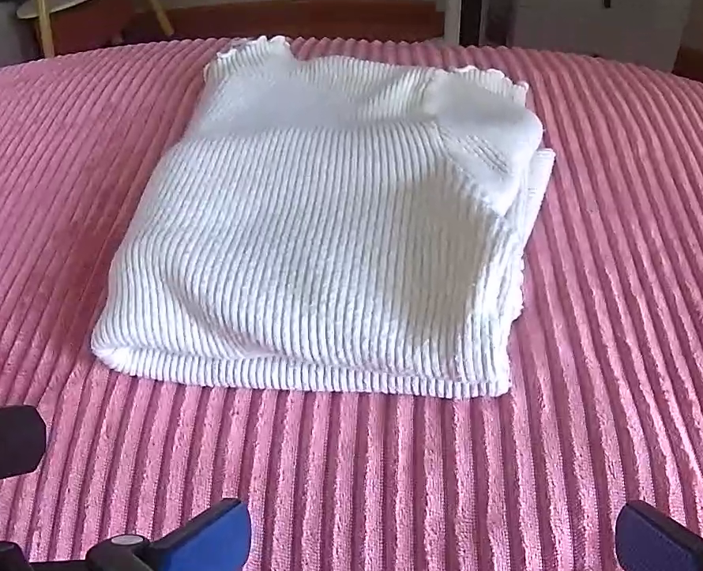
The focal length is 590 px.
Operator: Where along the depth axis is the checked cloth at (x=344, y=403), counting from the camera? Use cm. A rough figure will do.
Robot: I can't answer that: there isn't a checked cloth in the photo.
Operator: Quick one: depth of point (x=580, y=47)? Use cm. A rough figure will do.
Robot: roughly 123 cm
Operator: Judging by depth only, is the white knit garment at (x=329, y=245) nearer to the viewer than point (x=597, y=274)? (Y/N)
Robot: Y
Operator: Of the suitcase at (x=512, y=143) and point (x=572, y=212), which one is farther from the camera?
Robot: I can't find the suitcase in this picture.
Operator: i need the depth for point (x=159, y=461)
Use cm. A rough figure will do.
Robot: roughly 24 cm
